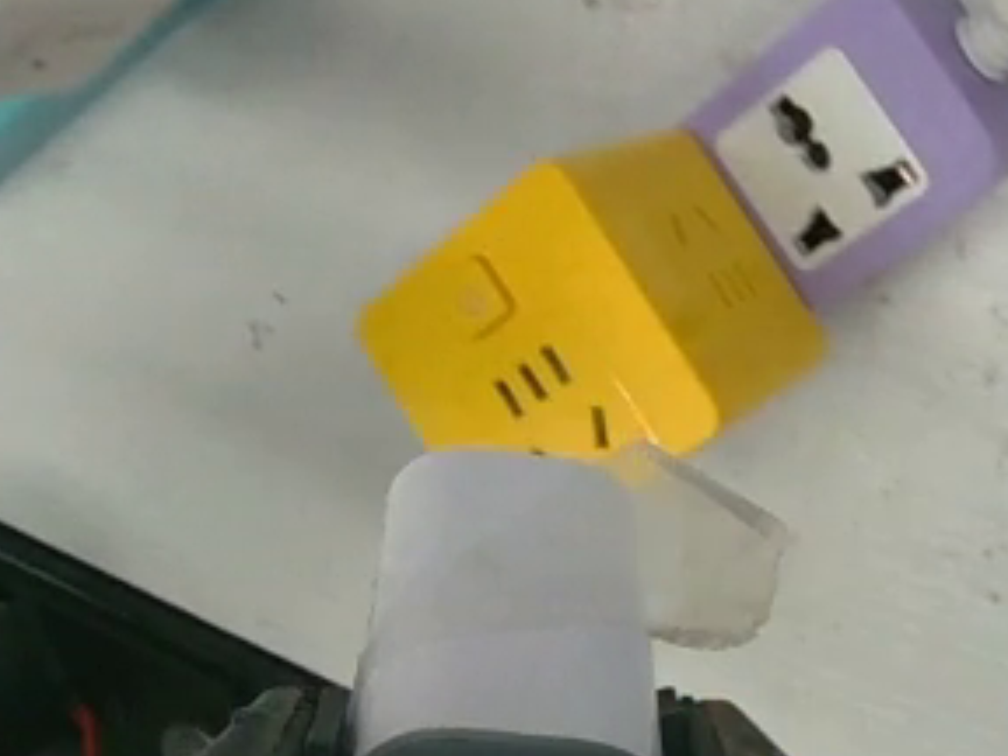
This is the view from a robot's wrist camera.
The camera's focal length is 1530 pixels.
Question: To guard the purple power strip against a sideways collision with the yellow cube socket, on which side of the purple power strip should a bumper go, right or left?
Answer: Left

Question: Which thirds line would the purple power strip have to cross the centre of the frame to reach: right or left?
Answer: Left

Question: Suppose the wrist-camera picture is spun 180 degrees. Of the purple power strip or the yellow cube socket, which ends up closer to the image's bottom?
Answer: The purple power strip

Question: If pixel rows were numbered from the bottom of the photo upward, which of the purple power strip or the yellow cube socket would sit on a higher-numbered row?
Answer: The purple power strip

